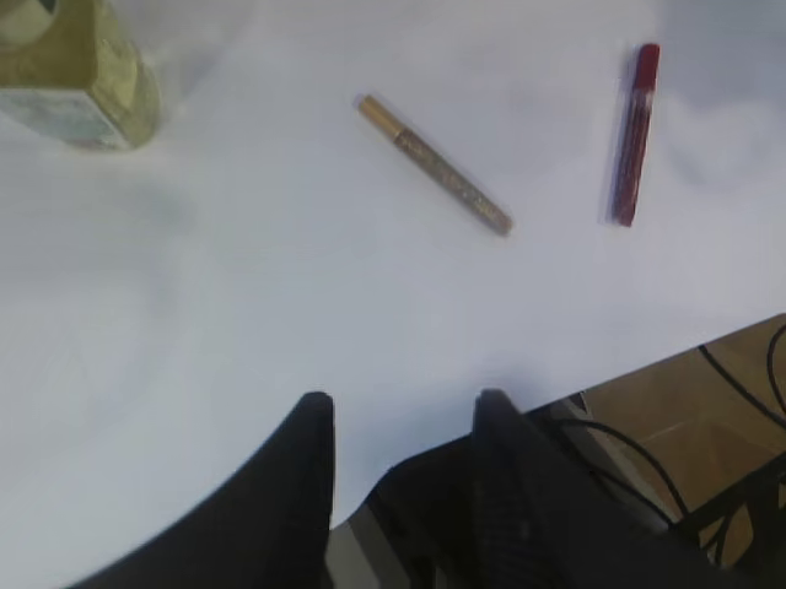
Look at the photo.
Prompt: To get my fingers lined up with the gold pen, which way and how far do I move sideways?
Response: Right: 0.2 in.

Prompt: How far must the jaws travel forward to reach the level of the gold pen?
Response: 11.2 in.

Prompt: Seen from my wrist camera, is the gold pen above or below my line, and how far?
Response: Up: 0.6 in.

